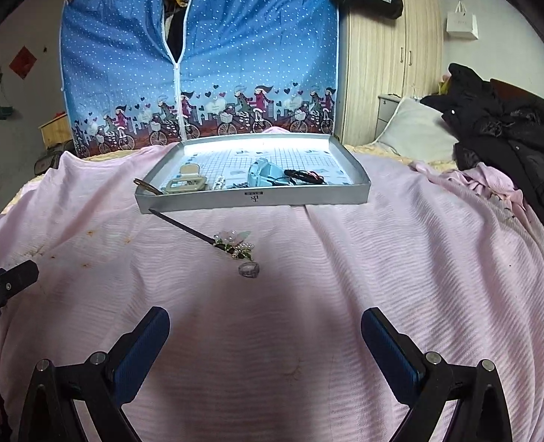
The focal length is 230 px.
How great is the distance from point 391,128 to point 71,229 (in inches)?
37.61

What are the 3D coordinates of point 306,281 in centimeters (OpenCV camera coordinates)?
(3.2, 5.5, 20.3)

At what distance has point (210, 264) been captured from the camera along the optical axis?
22.2 centimetres

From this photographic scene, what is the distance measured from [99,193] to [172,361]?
1.156ft

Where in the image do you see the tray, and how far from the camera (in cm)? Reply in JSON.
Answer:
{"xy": [254, 200], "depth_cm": 30.5}

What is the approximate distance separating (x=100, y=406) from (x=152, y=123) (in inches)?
48.22

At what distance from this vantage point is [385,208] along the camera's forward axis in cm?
29.5

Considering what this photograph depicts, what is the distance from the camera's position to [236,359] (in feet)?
0.452

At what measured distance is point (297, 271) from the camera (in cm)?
21.5

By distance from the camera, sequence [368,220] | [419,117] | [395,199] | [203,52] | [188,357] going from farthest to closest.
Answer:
[203,52] → [419,117] → [395,199] → [368,220] → [188,357]

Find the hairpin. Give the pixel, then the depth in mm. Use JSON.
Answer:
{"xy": [215, 242], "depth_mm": 251}

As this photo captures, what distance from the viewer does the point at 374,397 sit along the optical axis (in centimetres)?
10.4

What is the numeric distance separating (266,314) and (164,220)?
0.201 metres

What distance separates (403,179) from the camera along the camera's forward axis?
1.179ft

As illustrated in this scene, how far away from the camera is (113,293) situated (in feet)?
0.572

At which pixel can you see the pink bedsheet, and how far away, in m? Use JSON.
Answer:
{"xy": [418, 245], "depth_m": 0.222}

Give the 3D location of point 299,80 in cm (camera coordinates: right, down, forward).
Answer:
(13.5, -67.7, 94.4)

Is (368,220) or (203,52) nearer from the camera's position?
(368,220)

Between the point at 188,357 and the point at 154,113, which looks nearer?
the point at 188,357

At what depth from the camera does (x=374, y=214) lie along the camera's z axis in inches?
11.27

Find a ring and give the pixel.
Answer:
(249,270)
